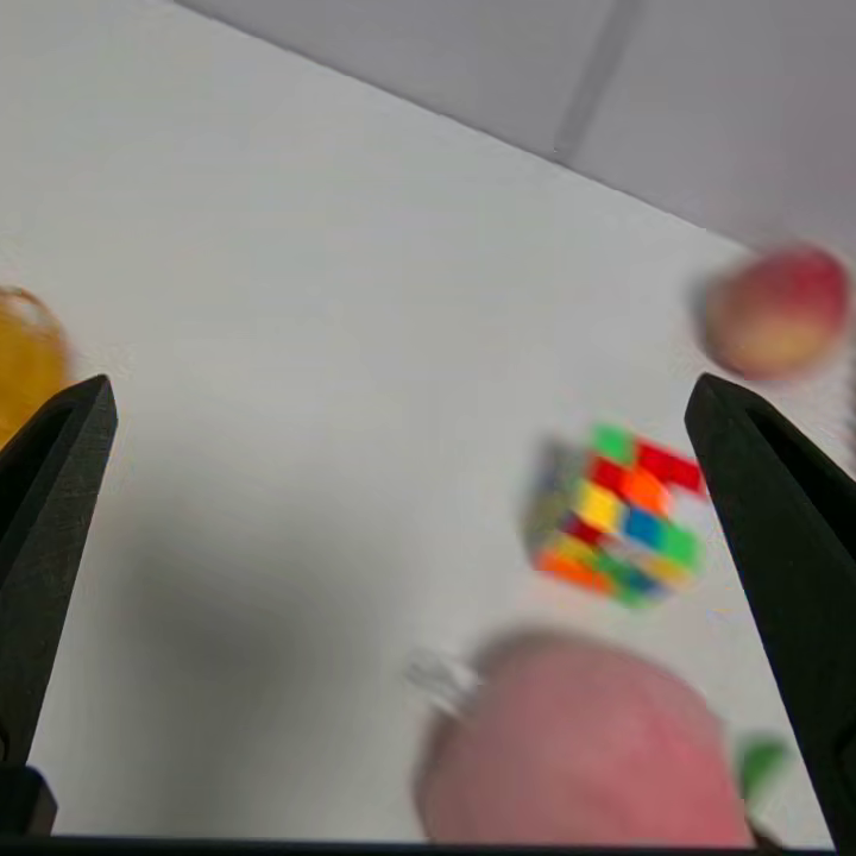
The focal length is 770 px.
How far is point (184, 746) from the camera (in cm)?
32.6
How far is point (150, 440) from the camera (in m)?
0.402
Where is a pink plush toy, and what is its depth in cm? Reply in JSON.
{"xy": [577, 759], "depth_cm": 26.1}
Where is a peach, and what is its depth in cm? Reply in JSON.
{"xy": [778, 307], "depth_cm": 42.5}
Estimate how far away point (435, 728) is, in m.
0.339
